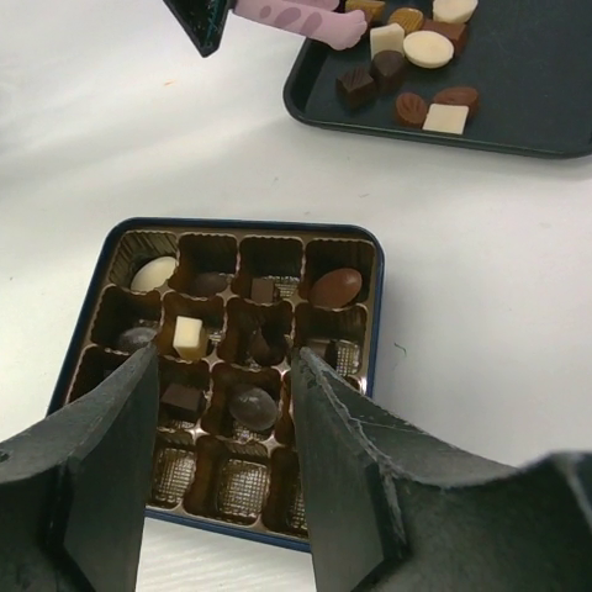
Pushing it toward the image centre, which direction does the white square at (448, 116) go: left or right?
left
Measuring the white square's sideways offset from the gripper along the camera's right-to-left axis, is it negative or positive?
negative
